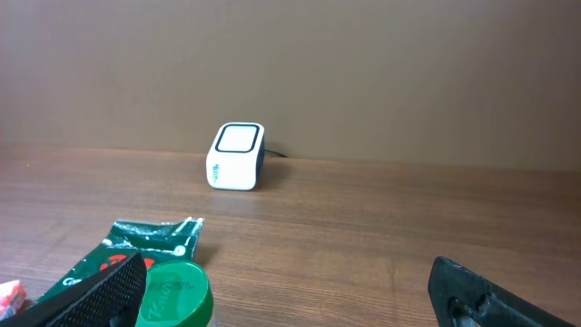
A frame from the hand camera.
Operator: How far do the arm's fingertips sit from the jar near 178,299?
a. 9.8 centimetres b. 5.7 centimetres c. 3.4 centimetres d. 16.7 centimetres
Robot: a. 9.8 centimetres
